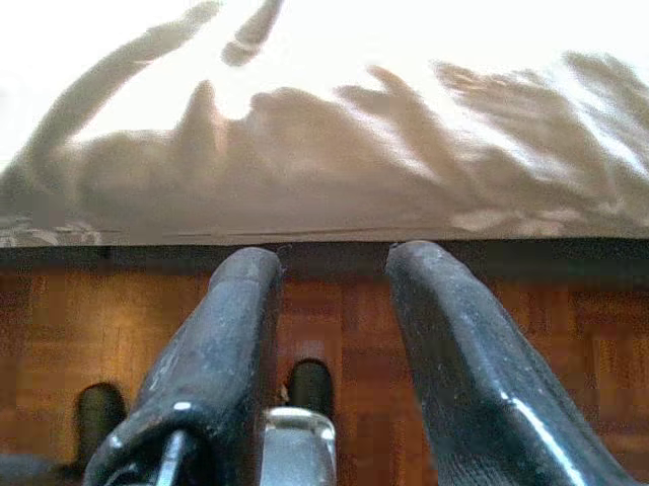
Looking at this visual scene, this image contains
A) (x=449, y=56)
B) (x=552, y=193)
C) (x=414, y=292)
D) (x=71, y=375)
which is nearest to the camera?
(x=414, y=292)

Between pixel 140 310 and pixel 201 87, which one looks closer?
pixel 201 87

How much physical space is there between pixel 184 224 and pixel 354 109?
17.1 centimetres

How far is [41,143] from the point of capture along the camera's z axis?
0.874ft

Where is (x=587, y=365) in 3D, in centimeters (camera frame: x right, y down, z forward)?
(46.7, 22.8, 72.5)

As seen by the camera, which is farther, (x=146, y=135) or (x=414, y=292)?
(x=146, y=135)

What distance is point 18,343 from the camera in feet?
2.285

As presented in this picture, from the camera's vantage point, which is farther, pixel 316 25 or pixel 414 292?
pixel 316 25

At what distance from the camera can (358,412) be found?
686 mm

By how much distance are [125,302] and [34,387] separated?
210 mm

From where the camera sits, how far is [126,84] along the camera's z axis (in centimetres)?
25.6

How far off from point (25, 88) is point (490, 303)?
31.2 cm

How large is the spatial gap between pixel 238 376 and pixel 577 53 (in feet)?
0.938

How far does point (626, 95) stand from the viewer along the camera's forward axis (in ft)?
0.847

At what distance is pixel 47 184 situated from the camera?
0.943ft

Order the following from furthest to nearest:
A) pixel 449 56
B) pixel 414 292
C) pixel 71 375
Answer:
pixel 71 375 → pixel 449 56 → pixel 414 292

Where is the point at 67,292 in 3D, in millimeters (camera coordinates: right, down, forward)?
(-451, 94, 701)

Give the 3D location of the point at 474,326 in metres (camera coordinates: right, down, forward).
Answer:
(0.023, 0.014, 0.063)

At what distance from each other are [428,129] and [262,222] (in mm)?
148

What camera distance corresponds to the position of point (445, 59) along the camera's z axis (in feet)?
0.818

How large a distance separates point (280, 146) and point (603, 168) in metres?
0.227

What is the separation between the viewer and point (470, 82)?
254 mm

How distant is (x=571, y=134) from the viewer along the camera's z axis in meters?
0.270
